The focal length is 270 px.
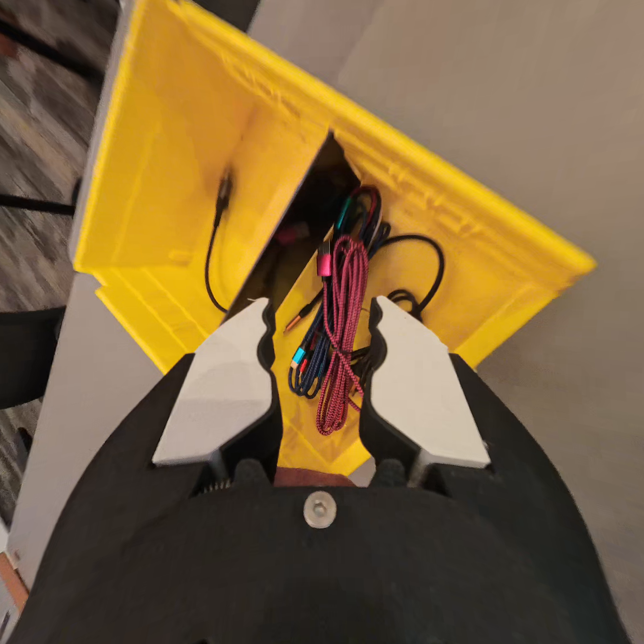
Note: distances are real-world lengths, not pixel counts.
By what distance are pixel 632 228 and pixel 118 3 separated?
6.602 ft

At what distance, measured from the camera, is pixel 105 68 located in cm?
128.7

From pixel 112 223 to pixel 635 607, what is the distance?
497mm

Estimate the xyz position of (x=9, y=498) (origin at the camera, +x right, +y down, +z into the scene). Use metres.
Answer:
(-3.553, 2.006, 3.069)

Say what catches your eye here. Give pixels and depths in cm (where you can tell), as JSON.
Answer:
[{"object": "teal plug", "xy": [299, 355], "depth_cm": 24.4}, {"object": "dark divider", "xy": [278, 230], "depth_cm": 17.8}, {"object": "coiled magenta braided USB cable", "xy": [343, 334]}, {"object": "black cable", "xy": [441, 264]}, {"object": "yellow bin", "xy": [470, 240]}]

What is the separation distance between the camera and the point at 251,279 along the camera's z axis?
0.19 metres

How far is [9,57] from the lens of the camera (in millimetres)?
1542

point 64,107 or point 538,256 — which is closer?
point 538,256

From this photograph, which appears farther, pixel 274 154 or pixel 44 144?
pixel 44 144

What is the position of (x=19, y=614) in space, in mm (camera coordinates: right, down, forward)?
(-995, 961, 888)

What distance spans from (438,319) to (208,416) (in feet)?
0.62

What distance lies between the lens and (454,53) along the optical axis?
184 millimetres

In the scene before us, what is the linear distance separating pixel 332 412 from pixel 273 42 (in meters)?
0.33

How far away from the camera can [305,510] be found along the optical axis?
0.162ft

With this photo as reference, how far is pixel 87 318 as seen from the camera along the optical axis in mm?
452

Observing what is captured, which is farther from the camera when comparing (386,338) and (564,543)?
(386,338)

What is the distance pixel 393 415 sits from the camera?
0.07 m

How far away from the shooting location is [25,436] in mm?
878
